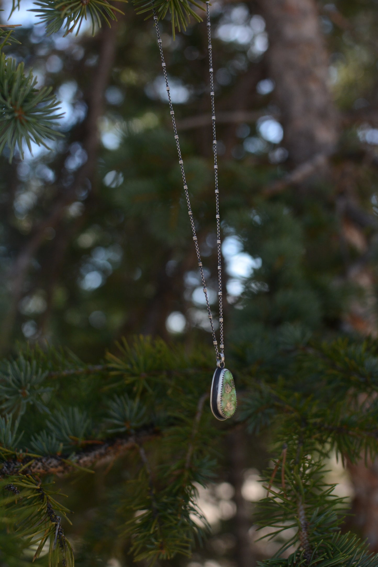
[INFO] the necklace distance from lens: 27.2 centimetres
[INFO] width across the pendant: 1.2 centimetres
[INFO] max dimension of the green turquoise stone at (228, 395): 2.1 centimetres
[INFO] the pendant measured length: 2.4 centimetres
